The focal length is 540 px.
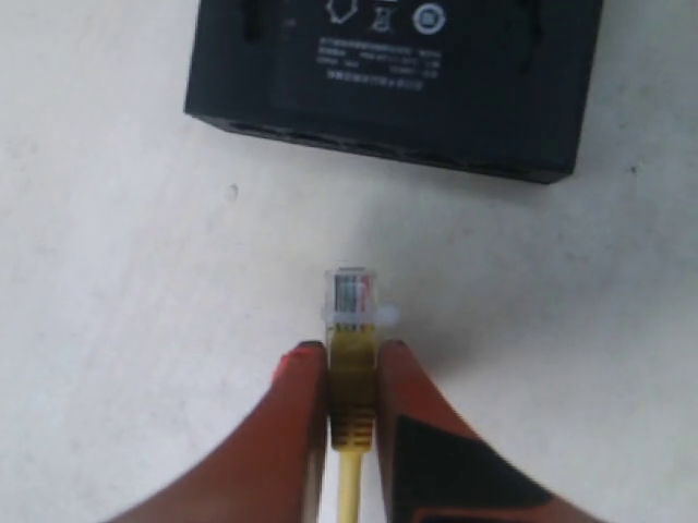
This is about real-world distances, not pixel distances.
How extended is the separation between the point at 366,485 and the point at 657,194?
0.321ft

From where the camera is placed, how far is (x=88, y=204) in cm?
14.9

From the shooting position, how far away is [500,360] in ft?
0.426

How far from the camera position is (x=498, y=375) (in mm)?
130

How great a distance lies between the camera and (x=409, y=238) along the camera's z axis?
0.134 meters

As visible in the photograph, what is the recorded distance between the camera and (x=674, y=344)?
12.4 cm

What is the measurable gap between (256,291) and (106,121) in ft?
0.206

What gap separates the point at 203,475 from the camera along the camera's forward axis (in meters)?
0.069

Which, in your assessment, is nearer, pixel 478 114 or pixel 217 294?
pixel 478 114

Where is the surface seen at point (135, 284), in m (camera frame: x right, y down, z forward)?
(-0.057, 0.013, 0.146)

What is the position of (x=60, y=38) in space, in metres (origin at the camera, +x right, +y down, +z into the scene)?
(-0.079, -0.055, 0.150)

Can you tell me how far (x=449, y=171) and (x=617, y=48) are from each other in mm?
47

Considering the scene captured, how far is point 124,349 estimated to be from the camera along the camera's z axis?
0.147 m

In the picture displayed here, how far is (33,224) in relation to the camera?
5.96 inches

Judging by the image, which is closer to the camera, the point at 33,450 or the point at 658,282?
the point at 658,282

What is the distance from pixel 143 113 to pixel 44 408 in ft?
0.283

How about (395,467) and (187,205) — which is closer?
(395,467)

